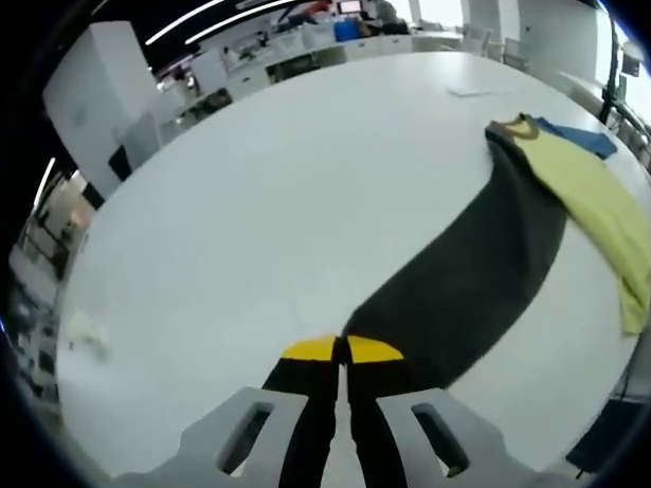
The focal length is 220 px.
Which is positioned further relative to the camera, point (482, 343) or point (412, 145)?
point (412, 145)

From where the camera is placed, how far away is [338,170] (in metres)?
0.285

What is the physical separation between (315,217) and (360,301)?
10.9 centimetres

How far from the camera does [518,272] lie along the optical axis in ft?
0.476

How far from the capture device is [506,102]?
324mm

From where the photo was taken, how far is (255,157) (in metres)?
0.373

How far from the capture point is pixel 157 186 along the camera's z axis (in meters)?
0.482

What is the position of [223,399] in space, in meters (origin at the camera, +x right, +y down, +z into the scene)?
(-0.097, 0.143, 0.156)

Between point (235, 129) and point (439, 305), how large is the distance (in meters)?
0.598

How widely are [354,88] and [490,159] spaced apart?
0.411m

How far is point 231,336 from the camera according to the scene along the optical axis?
19.2cm

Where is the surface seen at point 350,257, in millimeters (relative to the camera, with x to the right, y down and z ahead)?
(23, 13, 208)

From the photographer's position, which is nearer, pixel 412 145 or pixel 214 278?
pixel 214 278

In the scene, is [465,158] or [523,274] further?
[465,158]

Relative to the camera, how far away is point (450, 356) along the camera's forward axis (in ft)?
0.425

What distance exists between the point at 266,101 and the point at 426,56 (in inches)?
28.39

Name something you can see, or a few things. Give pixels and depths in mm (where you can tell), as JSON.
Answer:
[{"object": "big white table", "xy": [277, 194], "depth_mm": 290}, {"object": "collar", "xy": [518, 127]}, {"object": "thin flat sheet", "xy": [470, 92], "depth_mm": 366}]

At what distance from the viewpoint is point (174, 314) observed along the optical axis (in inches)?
8.83
